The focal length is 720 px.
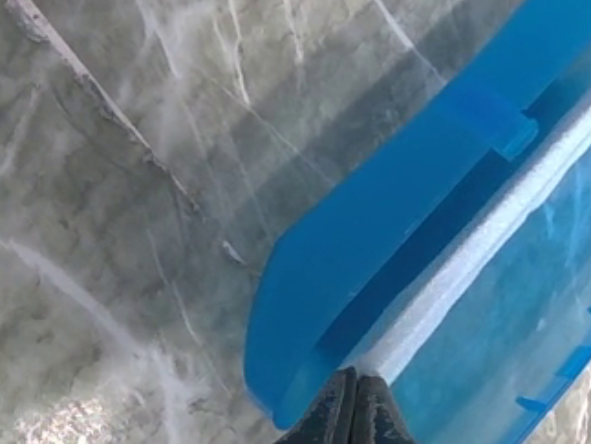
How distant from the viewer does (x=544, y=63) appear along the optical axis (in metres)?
0.166

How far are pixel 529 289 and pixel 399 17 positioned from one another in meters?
0.101

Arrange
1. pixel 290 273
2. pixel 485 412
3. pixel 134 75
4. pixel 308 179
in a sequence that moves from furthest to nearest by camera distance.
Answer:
pixel 485 412 → pixel 308 179 → pixel 134 75 → pixel 290 273

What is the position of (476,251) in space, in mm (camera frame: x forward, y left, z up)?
(150, -39, -6)

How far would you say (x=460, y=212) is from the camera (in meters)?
0.155

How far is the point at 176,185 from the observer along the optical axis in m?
0.180

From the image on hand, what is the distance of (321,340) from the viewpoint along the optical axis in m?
0.147

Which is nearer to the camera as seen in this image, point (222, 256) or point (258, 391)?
point (258, 391)

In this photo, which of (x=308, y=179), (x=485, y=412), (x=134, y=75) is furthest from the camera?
(x=485, y=412)

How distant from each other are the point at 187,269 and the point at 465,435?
0.108m

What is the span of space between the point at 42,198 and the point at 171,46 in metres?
0.045

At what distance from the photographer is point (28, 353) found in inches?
6.68

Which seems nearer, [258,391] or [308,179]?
[258,391]

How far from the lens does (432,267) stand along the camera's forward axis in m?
0.151

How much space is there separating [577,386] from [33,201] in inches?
7.77

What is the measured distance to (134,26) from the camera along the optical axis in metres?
0.172

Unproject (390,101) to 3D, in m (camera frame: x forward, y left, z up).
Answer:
(0.204, -0.027, 0.034)

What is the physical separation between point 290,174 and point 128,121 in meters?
0.043

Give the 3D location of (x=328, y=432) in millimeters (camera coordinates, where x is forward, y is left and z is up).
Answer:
(105, -5, -31)

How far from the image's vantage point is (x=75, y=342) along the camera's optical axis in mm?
174

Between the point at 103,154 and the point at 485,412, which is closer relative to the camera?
the point at 103,154

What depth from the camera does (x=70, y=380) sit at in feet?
0.572

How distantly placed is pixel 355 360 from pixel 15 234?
0.080 m
